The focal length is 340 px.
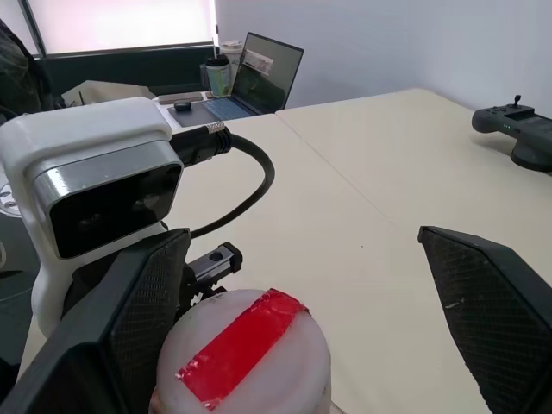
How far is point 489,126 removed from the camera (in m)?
0.548

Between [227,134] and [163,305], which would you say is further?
[227,134]

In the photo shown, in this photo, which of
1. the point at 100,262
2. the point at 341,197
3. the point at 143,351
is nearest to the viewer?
the point at 143,351

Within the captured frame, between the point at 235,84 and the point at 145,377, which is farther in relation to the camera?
the point at 235,84

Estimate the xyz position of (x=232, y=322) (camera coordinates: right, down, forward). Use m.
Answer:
(-0.009, 0.028, 0.082)

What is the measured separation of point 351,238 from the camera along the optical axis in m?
0.390

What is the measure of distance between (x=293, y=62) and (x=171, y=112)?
1.392ft

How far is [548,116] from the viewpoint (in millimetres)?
580

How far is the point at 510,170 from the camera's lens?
0.510m

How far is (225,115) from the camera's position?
1.058m

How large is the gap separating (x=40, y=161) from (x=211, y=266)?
8.6 cm

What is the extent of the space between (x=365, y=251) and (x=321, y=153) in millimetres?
237

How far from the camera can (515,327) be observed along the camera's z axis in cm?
6.4

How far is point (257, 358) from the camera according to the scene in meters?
0.075

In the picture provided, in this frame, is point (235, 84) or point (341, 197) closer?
point (341, 197)

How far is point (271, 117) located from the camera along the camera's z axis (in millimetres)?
708

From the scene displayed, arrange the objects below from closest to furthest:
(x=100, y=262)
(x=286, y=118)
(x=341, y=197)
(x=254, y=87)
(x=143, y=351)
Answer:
(x=143, y=351), (x=100, y=262), (x=341, y=197), (x=286, y=118), (x=254, y=87)

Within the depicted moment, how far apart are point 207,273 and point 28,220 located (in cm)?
7.5

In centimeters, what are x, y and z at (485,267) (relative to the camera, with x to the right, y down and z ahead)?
(4.7, 1.3, 7.3)

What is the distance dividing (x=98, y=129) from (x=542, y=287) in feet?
0.386

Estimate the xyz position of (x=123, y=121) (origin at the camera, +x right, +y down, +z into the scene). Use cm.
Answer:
(-4.7, -2.8, 10.8)

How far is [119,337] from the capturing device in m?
0.060

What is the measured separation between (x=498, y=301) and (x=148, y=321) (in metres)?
0.072
